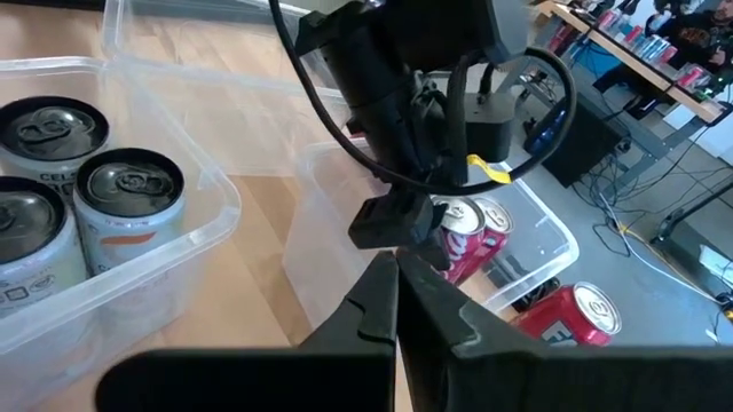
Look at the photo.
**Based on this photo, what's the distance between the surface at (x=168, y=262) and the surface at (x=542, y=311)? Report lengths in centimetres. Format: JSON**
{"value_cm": 35.8}

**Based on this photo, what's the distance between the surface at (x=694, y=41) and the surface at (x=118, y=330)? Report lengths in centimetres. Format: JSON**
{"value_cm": 331.9}

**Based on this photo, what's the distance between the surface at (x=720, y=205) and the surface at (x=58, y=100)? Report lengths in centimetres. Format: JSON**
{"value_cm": 482.0}

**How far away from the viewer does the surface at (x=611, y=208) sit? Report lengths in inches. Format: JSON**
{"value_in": 106.4}

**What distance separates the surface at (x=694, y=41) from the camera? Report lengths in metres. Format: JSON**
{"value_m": 2.370}

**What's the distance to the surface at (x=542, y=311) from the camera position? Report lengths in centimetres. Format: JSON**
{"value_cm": 39.0}

